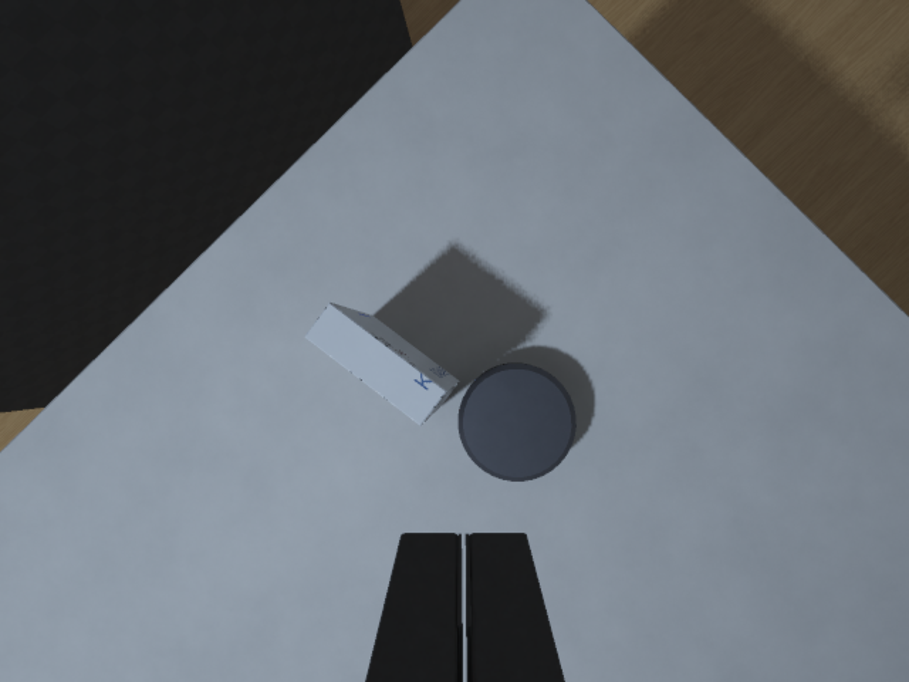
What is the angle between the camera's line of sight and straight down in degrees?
4 degrees
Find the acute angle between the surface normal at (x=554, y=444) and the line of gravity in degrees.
0 degrees
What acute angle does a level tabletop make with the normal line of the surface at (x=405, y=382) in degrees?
90 degrees
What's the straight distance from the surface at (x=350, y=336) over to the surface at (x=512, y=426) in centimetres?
14 centimetres
